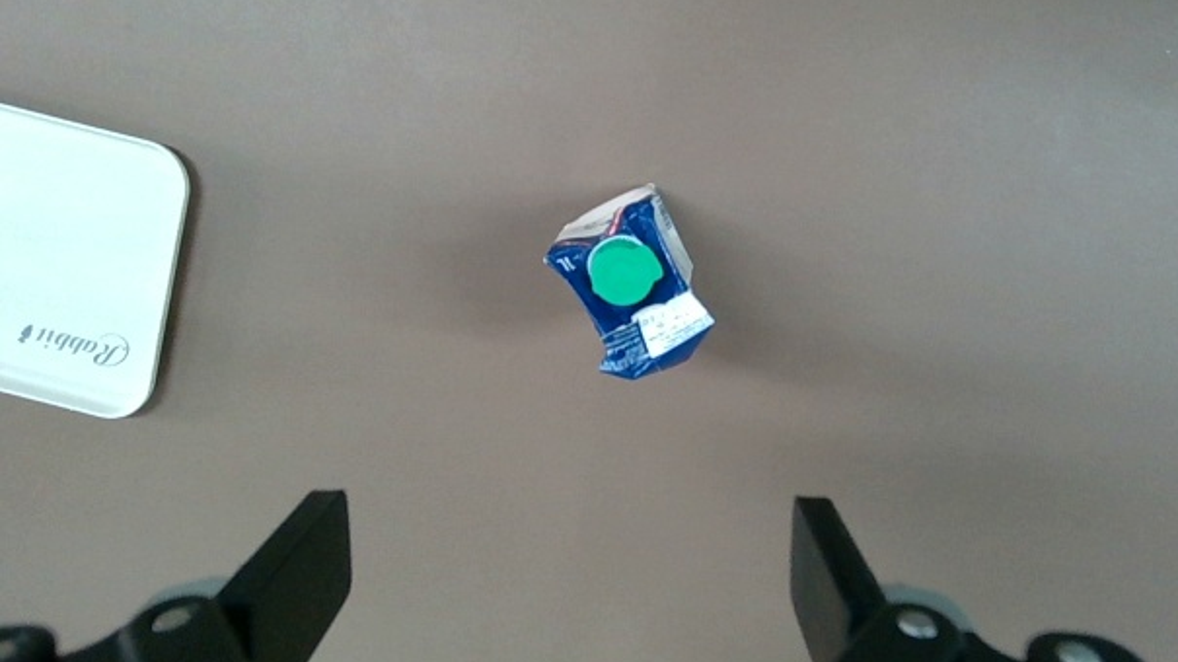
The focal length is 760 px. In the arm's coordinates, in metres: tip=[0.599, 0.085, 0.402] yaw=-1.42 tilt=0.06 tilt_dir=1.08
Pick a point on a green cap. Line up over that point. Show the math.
Green cap: pixel (625, 271)
Where the gripper would land: (623, 325)
Offset right in the picture ≈ 0.001 m
Offset up in the picture ≈ 0.028 m
Picture right, in the arm's axes = (cos(yaw), sin(yaw)) = (cos(-1.42), sin(-1.42)) = (0.150, -0.989)
Picture up, in the arm's axes = (-sin(yaw), cos(yaw)) = (0.989, 0.150)
Move = offset right * picture right + offset up * picture up = 0.001 * (0.150, -0.989) + 0.028 * (0.989, 0.150) = (0.028, 0.003) m
Goal = tip + move = (0.599, 0.085) + (0.028, 0.003) = (0.627, 0.088) m
Length of the move = sqrt(0.028^2 + 0.003^2) = 0.028 m
Lined up already (within 0.02 m)? 0.028 >= 0.02, so no
